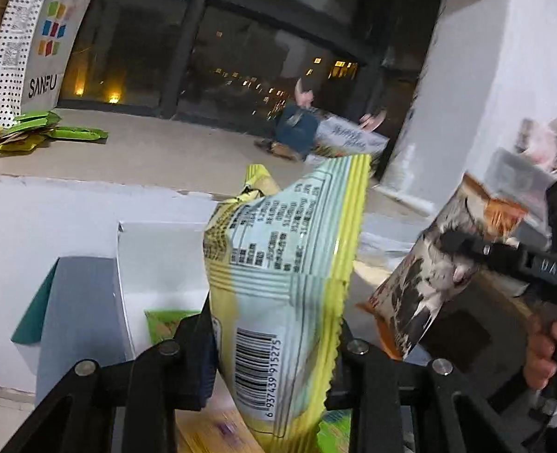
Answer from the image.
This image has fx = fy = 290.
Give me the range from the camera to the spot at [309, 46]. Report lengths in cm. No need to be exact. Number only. 88
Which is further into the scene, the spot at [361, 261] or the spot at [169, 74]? spot at [169, 74]
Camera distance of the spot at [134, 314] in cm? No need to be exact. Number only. 32
